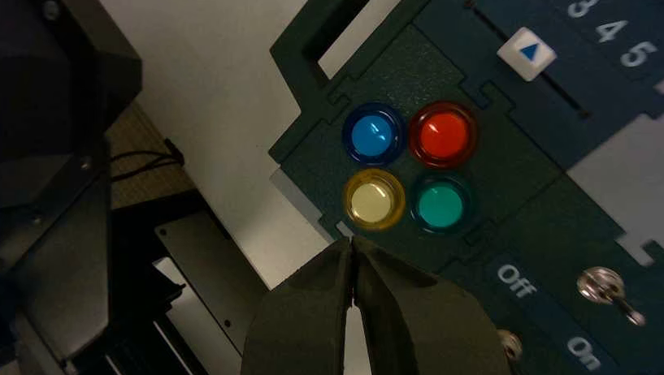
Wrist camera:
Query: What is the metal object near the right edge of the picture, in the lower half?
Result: A toggle switch
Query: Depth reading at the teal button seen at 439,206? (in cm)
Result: 16.3 cm
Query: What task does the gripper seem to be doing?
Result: Operating a control panel
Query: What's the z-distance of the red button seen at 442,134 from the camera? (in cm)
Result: 15.7 cm
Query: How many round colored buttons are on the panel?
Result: There are four round colored buttons.
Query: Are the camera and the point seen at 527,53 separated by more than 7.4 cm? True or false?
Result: True
